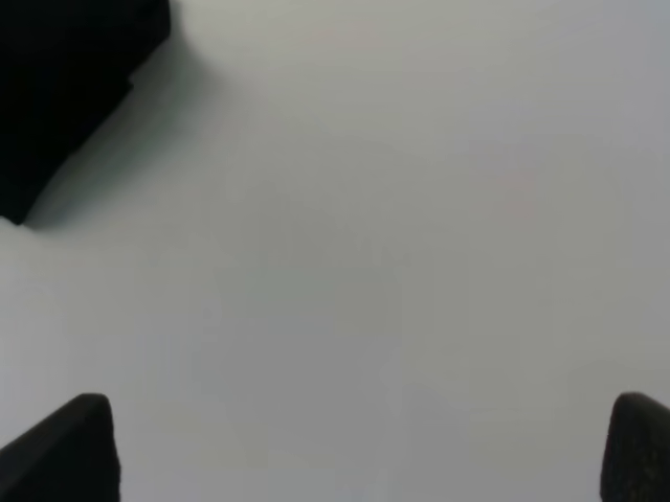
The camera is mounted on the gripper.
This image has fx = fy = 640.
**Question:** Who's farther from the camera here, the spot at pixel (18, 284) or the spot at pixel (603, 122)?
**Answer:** The spot at pixel (603, 122)

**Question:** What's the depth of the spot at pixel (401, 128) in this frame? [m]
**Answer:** Approx. 0.41 metres

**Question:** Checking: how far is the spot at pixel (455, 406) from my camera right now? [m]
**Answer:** Approx. 0.38 metres

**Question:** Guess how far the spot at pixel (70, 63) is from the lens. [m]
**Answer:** Approx. 0.35 metres

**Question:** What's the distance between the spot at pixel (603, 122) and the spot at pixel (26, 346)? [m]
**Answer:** Approx. 0.38 metres

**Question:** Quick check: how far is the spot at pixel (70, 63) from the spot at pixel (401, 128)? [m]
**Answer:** Approx. 0.20 metres

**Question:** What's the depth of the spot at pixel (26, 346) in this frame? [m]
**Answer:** Approx. 0.36 metres

